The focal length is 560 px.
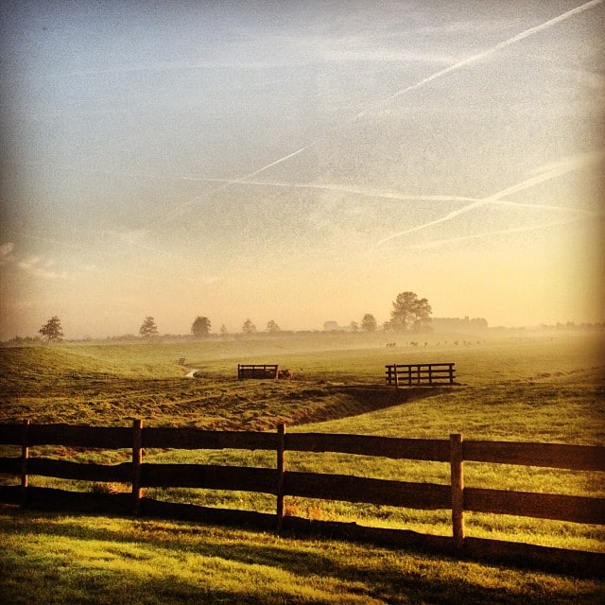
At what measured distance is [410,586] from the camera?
23.1 feet

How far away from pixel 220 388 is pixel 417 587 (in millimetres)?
45048

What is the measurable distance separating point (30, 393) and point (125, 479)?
4840 centimetres

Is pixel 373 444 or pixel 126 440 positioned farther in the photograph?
pixel 126 440

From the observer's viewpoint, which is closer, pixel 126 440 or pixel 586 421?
pixel 126 440

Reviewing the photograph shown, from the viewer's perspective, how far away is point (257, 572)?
24.1 ft

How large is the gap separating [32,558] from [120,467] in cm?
311

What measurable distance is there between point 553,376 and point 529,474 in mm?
36996

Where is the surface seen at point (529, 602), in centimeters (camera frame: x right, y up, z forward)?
(269, -356, 659)

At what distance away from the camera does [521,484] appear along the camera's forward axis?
17.0 m

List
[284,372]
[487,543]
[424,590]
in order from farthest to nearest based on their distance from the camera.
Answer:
[284,372] > [487,543] > [424,590]

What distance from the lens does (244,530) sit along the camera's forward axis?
9.52 metres

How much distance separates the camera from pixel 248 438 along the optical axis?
10.2m

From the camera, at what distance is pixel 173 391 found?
164 ft

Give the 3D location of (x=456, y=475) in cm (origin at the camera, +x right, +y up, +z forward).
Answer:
(236, -267, 855)

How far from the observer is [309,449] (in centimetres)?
984

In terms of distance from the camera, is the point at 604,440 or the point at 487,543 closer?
the point at 487,543

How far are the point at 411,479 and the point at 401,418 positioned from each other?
543 inches

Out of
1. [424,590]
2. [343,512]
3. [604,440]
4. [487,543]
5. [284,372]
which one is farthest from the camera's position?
[284,372]

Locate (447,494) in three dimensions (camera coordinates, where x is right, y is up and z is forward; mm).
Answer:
(2245, -2976, 8609)

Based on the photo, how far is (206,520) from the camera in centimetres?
1009

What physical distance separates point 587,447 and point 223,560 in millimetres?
5368

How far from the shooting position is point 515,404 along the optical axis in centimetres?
3434
